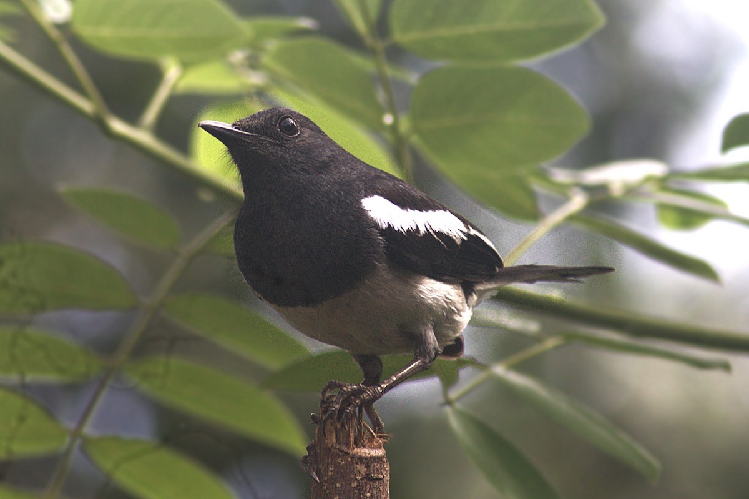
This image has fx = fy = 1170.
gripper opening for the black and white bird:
0.06 metres
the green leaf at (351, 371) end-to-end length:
0.08 metres
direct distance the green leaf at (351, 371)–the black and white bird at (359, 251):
0.05 metres
